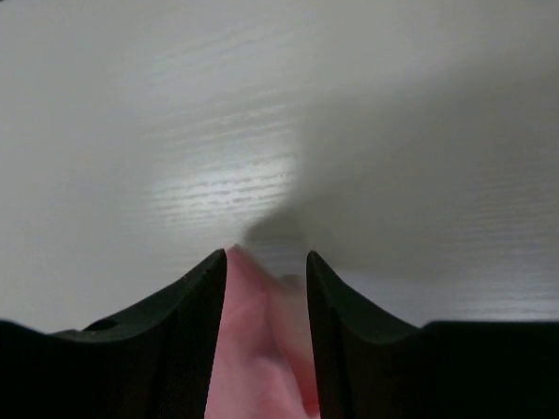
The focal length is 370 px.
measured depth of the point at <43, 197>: 18.1 cm
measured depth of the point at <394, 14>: 12.2 cm
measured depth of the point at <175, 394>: 8.1 cm
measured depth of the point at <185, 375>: 8.8 cm
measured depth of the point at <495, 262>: 13.4 cm
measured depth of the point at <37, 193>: 18.1 cm
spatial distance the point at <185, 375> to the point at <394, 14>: 12.6 cm
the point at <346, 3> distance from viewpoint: 12.5 cm
